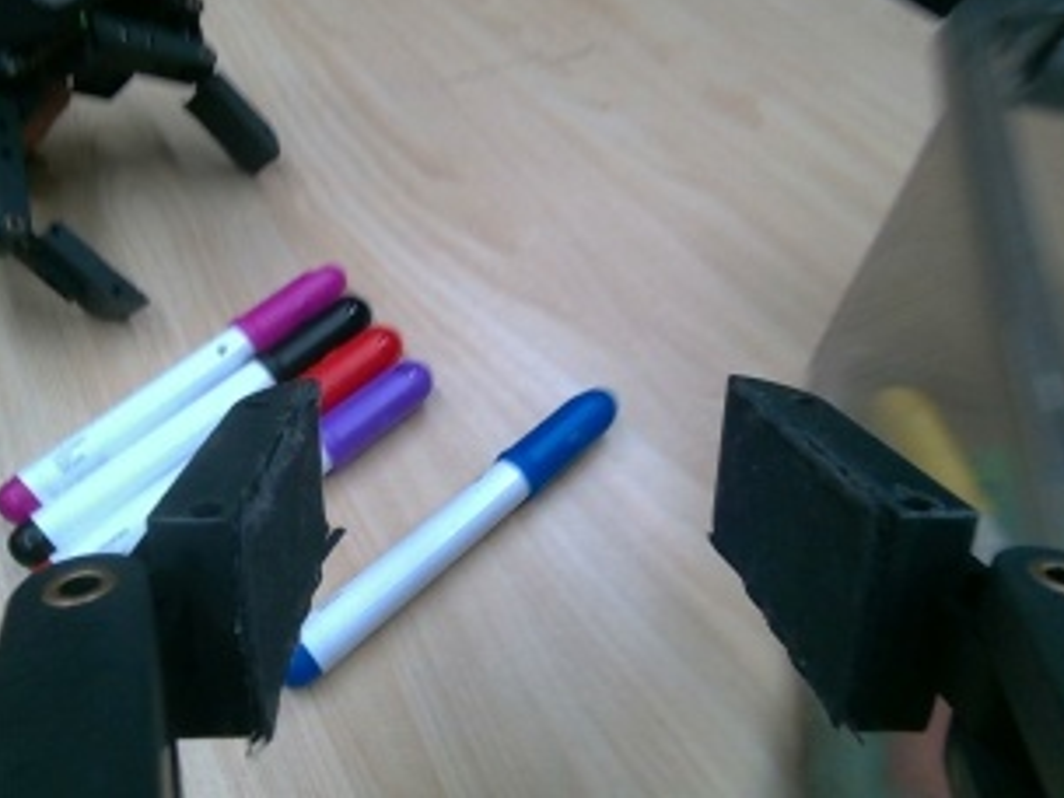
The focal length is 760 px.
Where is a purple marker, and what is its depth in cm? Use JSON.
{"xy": [316, 288], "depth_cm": 27.2}
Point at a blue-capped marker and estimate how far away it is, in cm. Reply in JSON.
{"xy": [400, 575], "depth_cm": 21.2}
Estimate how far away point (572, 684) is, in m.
0.21
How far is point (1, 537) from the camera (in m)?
0.23
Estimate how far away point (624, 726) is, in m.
0.21
